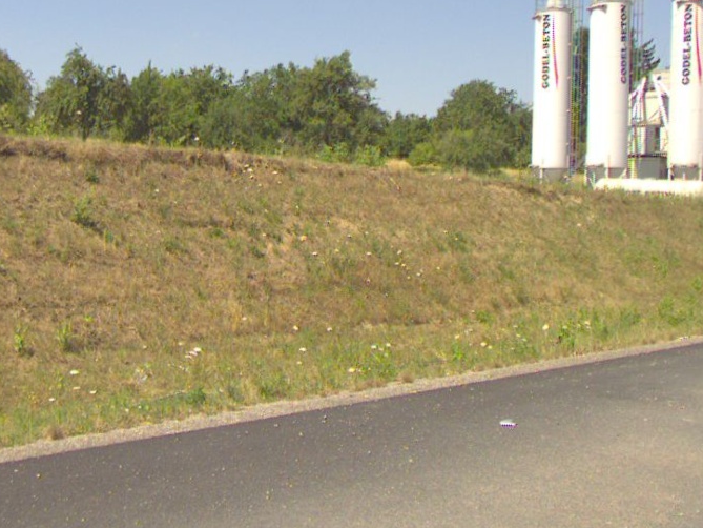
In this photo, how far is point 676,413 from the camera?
955cm

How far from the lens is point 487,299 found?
64.0 ft

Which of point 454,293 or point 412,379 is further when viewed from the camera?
point 454,293

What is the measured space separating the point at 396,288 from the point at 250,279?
3379mm

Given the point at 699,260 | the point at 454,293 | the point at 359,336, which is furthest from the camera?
the point at 699,260

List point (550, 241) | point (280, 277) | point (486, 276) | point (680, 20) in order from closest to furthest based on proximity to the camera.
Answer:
point (280, 277)
point (486, 276)
point (550, 241)
point (680, 20)

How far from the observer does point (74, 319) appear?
12.3 m

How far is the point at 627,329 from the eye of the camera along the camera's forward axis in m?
17.7

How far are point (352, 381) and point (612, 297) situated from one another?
12.6 metres

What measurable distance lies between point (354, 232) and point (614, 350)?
5.78 m

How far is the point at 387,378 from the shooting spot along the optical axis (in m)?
11.9

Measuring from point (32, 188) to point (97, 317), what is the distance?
9.24 feet

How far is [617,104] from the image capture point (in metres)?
83.8

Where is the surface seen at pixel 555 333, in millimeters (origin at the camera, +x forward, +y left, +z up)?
(17427, -3031, -1035)

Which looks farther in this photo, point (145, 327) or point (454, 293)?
point (454, 293)

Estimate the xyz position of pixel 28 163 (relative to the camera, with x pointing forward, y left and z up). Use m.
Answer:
(15.06, 4.79, 1.44)

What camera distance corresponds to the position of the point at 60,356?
37.7 feet

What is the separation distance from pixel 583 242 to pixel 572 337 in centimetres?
967

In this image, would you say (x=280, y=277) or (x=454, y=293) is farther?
(x=454, y=293)

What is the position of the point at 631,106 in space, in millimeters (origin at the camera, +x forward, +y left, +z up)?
(84155, -20099, 11320)

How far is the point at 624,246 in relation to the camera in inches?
1077

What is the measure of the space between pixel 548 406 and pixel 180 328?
533 centimetres

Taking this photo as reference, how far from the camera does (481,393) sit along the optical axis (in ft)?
33.8
